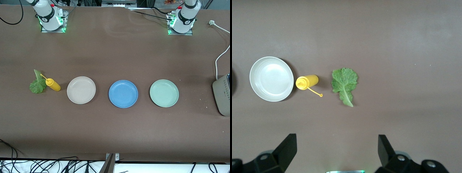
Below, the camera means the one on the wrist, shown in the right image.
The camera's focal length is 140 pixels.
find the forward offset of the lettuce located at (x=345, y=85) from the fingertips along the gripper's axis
roughly 438 mm
